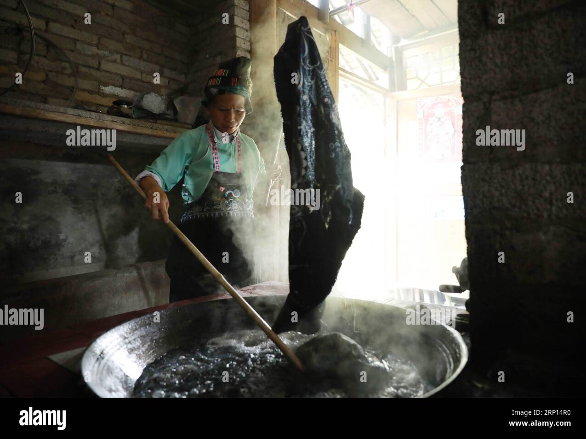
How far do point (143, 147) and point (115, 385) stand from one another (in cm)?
391

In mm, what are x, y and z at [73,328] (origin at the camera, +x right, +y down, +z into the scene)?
(-1287, 637, 2090)

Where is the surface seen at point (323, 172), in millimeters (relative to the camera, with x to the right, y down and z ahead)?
(160, -246, 1870)

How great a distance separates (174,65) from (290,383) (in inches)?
211

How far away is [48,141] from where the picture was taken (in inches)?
162

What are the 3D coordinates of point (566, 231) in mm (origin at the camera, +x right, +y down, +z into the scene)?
(1006, 43, 1300)

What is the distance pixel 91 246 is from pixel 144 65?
2695 mm

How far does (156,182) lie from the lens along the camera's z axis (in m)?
3.02

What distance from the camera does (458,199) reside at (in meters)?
8.73

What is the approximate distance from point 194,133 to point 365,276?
22.6 feet

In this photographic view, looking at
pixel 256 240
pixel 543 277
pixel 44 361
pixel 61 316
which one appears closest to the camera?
pixel 543 277

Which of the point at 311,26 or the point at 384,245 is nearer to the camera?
the point at 311,26

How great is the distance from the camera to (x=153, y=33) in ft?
17.3

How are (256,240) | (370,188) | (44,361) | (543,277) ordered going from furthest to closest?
(370,188), (256,240), (44,361), (543,277)

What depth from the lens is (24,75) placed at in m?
4.12

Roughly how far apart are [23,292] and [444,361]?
399cm

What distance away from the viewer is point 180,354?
1922mm

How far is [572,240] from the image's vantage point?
1.29 meters

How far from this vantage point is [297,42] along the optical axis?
194 cm

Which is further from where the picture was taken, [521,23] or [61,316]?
[61,316]

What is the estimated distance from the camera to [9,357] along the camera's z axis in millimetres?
1665

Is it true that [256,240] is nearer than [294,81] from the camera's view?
No

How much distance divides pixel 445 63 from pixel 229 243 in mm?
7488
